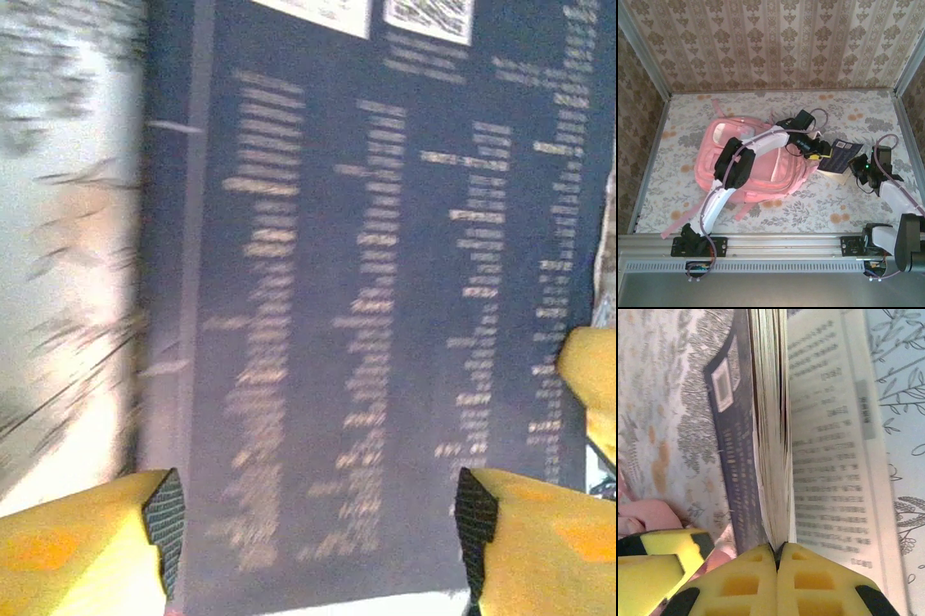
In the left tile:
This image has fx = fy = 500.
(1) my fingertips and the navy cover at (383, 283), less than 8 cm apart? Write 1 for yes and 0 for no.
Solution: 1
